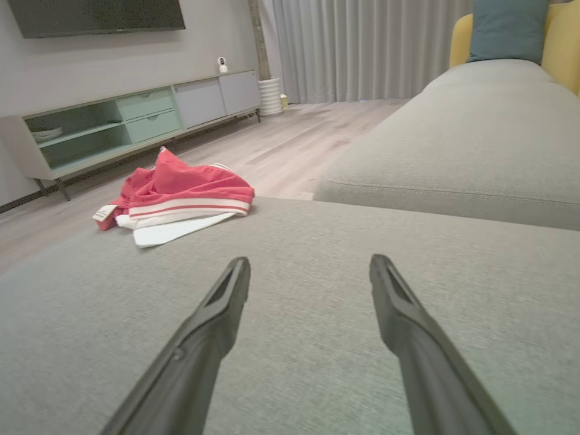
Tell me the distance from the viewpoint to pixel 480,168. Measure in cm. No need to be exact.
Around 45 cm.
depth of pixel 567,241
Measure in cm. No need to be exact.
About 24 cm.
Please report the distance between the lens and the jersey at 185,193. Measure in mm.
Roughly 382 mm.
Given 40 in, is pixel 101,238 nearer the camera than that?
yes
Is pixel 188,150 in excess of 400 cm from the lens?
no
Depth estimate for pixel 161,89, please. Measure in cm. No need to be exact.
Around 223 cm.
